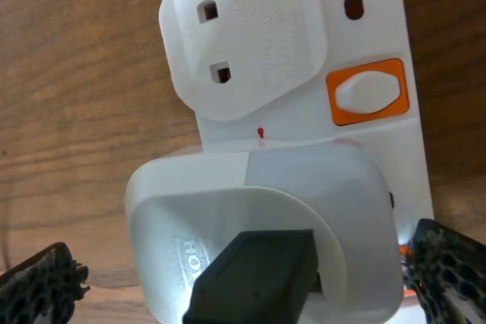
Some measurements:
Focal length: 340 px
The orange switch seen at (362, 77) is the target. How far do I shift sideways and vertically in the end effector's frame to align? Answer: Shift 1.5 inches right and 1.9 inches up.
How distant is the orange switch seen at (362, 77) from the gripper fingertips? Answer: 2.5 inches from the fingertips.
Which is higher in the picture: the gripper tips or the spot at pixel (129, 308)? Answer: In the picture, the gripper tips appear higher than the spot at pixel (129, 308).
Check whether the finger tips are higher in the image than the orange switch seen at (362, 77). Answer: No.
